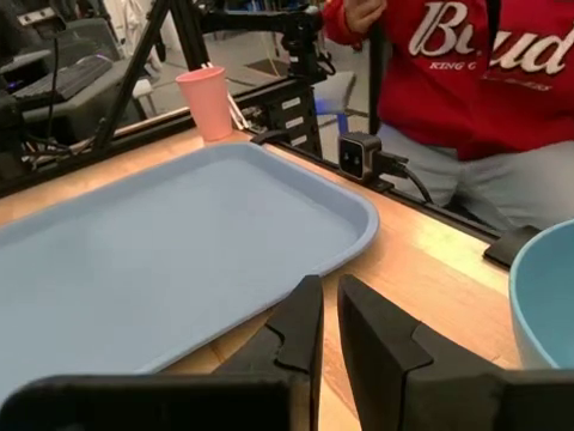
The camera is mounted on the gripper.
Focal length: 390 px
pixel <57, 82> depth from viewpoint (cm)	93.0
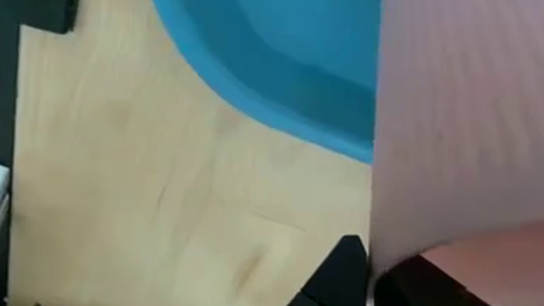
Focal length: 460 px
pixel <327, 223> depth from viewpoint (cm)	23.3
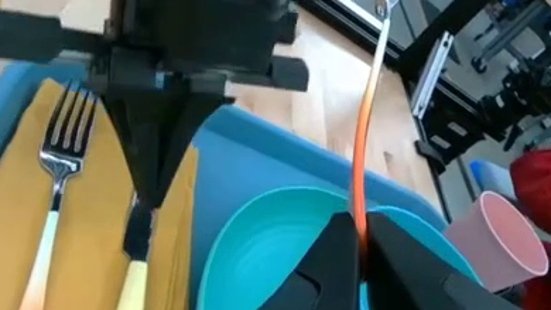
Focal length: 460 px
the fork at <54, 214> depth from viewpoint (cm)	26.8
